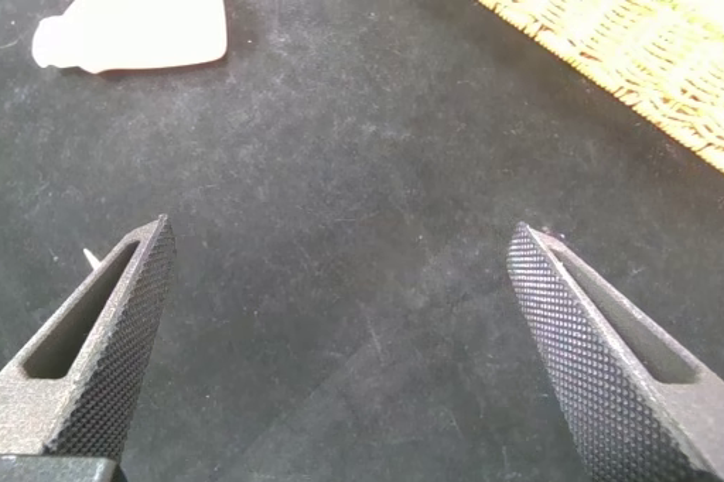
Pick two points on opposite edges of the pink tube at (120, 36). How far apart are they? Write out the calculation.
True size ≈ 12.1 cm
Opposite edges: (33, 36), (226, 36)
Apparent size = 226 − 33 = 193 px
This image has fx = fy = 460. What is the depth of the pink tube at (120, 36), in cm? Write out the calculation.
Distance = focal length × true size ÷ apparent size = 460 × 12.1 ÷ 193 = 28.8 cm
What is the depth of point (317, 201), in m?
0.257
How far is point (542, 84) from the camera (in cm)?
26.3
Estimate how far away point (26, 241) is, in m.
0.266
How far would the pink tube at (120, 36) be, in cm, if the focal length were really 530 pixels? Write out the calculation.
Distance = focal length × true size ÷ apparent size = 530 × 12.1 ÷ 193 = 33.2 cm
